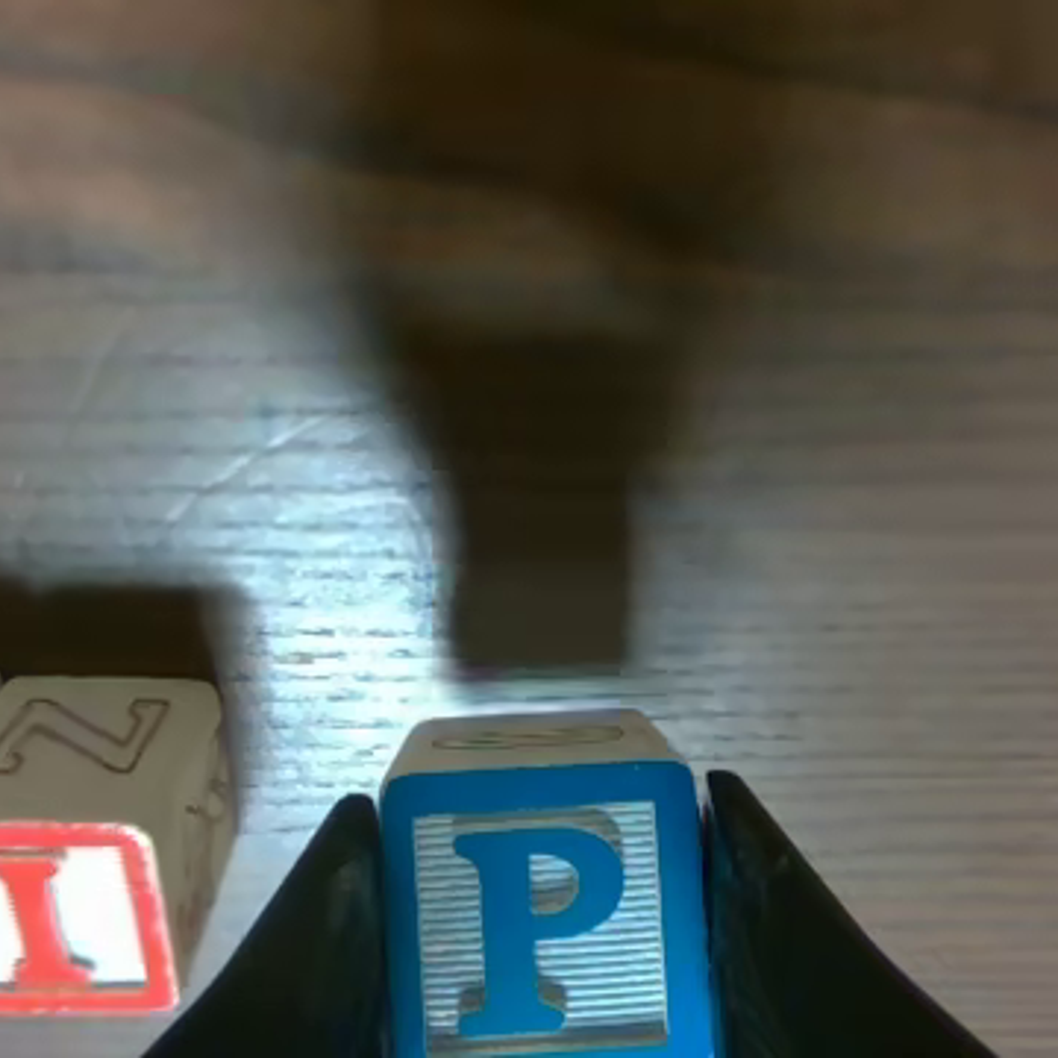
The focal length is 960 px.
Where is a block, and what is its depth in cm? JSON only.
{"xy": [542, 847], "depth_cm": 8.5}
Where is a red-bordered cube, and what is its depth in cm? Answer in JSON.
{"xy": [33, 894], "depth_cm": 11.0}
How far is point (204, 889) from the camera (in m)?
0.13
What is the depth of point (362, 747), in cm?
13.9
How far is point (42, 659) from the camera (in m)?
0.13
